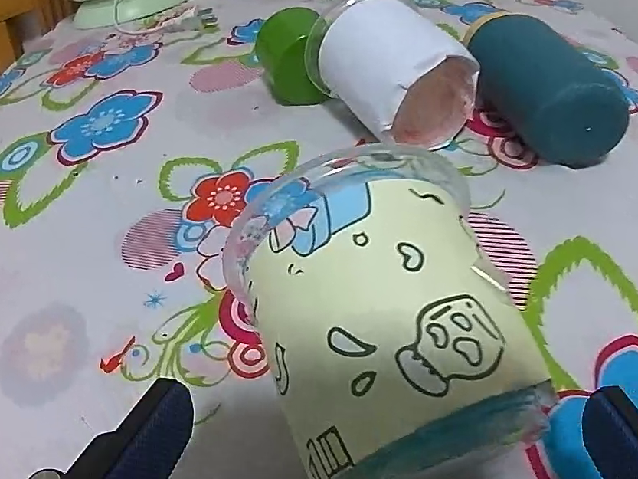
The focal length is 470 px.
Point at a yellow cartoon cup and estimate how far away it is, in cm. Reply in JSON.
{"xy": [388, 326], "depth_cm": 9.1}
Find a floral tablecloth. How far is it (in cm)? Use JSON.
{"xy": [21, 280], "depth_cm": 17.2}
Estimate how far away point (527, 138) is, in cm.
23.0
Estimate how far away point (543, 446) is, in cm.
13.3
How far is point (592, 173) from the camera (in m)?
0.239
